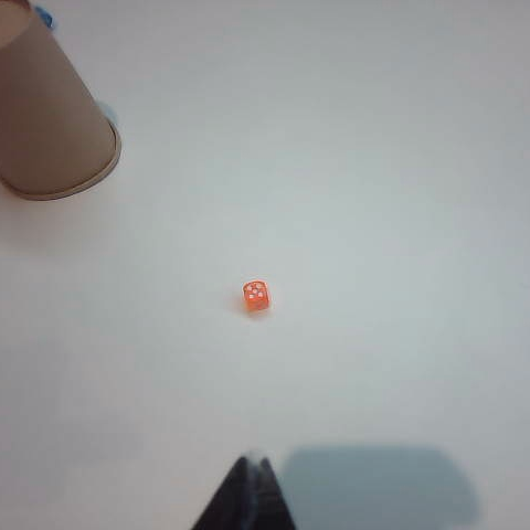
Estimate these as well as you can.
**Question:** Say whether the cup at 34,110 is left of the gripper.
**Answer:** yes

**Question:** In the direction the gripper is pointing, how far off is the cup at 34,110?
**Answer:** 19.7 cm

